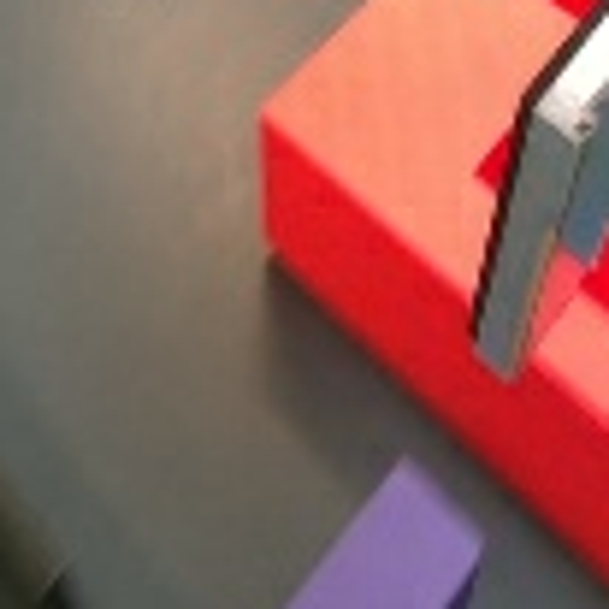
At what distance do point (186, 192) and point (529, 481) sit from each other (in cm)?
15.1

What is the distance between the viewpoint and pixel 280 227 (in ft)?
1.061

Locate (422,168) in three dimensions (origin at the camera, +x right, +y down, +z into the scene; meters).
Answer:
(0.036, -0.031, 0.287)

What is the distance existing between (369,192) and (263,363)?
0.209 ft

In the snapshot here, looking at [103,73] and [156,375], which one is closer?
[156,375]

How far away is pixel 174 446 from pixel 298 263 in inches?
2.60

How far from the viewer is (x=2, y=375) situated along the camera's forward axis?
31.5 cm

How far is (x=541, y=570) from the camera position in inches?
11.23

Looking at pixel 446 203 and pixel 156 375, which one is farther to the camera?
pixel 156 375

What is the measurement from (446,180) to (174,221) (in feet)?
0.365

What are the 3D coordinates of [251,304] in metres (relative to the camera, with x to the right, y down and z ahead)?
(-0.019, 0.000, 0.329)

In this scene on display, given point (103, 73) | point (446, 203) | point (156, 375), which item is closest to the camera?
point (446, 203)

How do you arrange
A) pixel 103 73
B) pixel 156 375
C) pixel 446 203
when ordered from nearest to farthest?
pixel 446 203 → pixel 156 375 → pixel 103 73

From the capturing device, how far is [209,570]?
0.284m

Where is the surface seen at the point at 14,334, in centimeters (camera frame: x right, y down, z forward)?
(-10.3, 0.8, 32.3)

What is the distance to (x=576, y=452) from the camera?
0.864 feet

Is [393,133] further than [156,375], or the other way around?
[156,375]

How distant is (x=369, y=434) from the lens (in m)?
0.306

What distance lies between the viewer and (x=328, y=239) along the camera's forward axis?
305mm

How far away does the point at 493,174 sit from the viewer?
29.0cm

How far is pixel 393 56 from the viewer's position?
1.017 ft

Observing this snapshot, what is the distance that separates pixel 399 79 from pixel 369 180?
0.116ft
